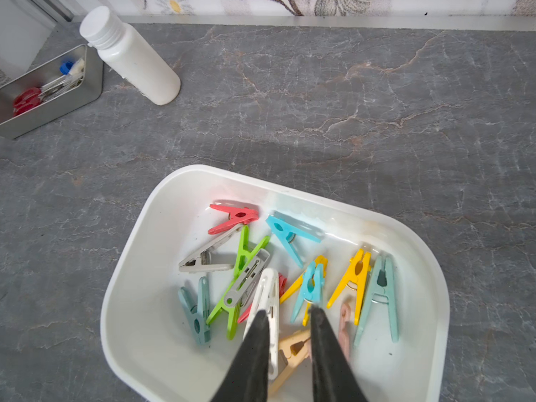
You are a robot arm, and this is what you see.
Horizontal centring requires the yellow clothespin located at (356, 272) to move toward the left.
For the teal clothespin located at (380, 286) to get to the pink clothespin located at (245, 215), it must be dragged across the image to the left.
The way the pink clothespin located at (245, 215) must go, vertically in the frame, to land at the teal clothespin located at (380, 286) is down.
